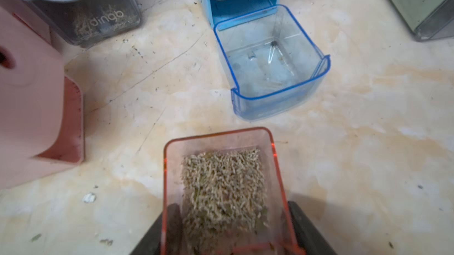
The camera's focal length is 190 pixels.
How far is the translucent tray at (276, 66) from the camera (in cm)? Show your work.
Physical span ~ 7.5 cm
Edge pixels: (259, 10), (289, 108)
Span in the image = sqrt((289 - 259)**2 + (108 - 10)**2) = 102 px
Distance = focal length * physical span / span in the image = 190 * 7.5 / 102 = 14.0 cm
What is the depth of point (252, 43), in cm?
14.0
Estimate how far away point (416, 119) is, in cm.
11.6
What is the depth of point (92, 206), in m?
0.104
